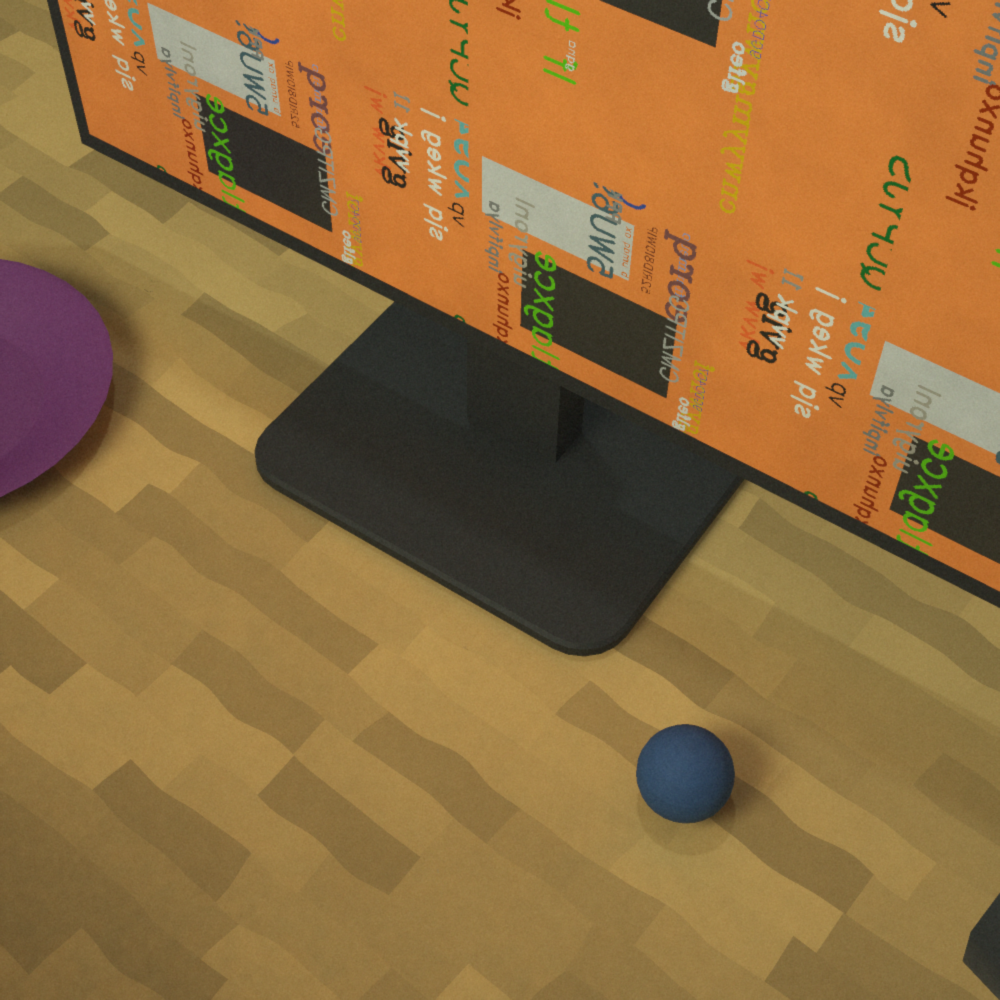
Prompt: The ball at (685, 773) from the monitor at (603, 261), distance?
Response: 22.0 cm

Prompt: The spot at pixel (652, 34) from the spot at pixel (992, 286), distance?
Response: 15.2 cm

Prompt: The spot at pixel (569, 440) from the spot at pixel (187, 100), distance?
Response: 25.2 cm

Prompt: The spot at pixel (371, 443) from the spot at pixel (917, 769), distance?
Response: 31.3 cm

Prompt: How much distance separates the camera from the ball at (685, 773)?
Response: 68.6 cm

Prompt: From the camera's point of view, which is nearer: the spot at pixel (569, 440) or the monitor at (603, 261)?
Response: The monitor at (603, 261)

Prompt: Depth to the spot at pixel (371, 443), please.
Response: 83.5 cm

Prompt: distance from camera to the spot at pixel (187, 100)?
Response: 78.5 cm

